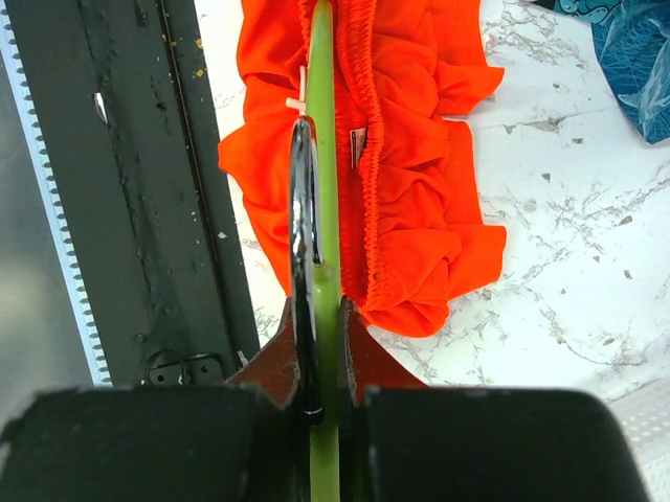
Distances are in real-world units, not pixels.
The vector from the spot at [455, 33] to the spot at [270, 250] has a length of 24.9 centimeters.
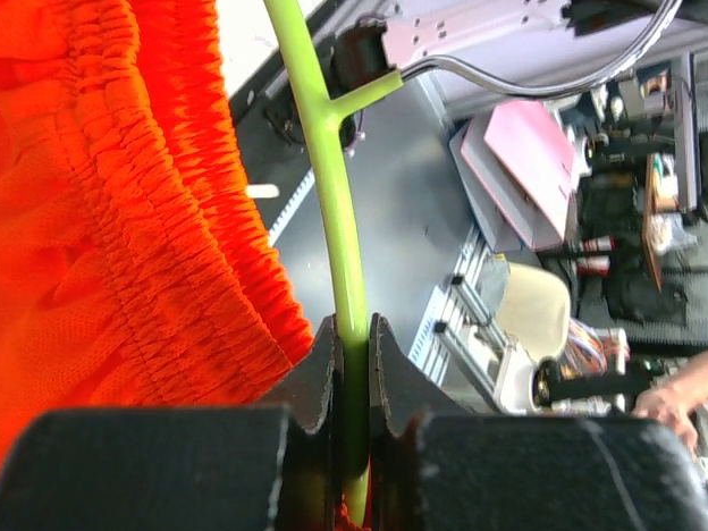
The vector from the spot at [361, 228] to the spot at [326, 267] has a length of 10.0 centimeters.
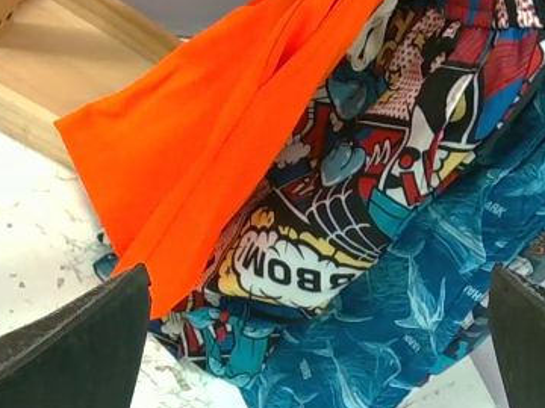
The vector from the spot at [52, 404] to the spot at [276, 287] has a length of 41.1 centimeters.
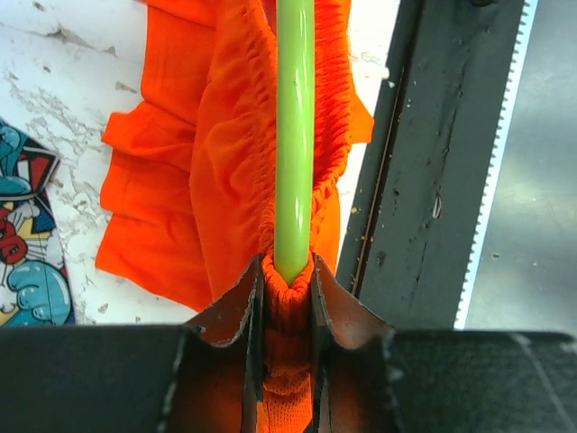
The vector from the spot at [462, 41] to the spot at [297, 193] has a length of 37.5 centimeters.
